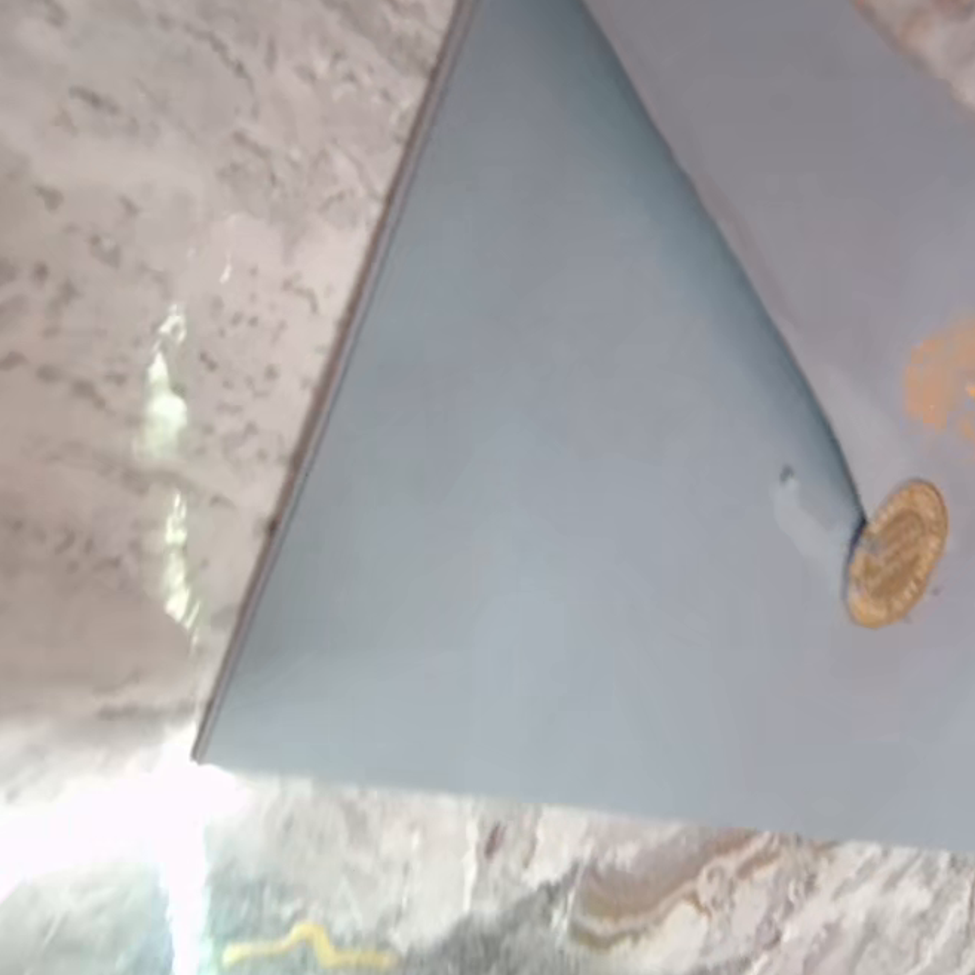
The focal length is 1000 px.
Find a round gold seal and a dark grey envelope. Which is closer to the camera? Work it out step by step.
Round gold seal: pixel (894, 557), depth ≈ 17.3 cm
Dark grey envelope: pixel (736, 297), depth ≈ 13.6 cm
Compare the depths: 13.6 < 17.3
Closer: dark grey envelope
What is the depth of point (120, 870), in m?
0.117
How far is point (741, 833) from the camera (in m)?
0.181
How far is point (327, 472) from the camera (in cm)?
11.4
